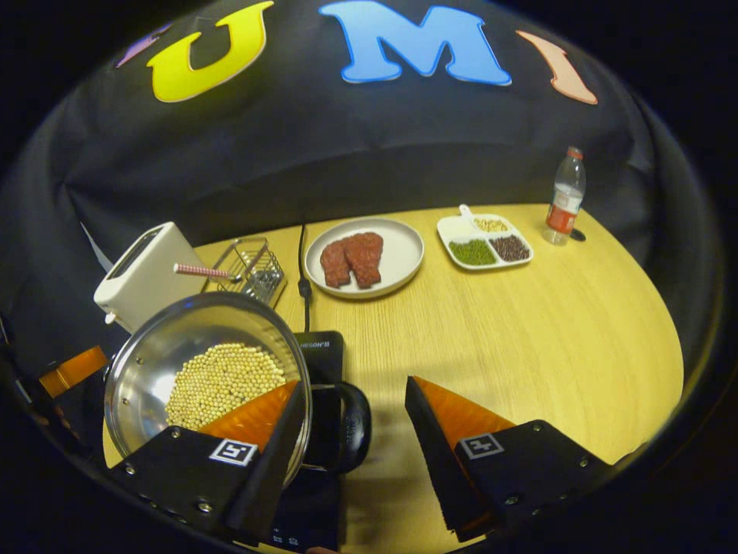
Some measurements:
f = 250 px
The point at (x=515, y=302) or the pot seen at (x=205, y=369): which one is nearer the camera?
the pot seen at (x=205, y=369)
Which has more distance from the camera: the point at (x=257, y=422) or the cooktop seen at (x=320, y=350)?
the cooktop seen at (x=320, y=350)
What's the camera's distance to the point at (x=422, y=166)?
18 in
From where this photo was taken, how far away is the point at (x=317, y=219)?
22 in
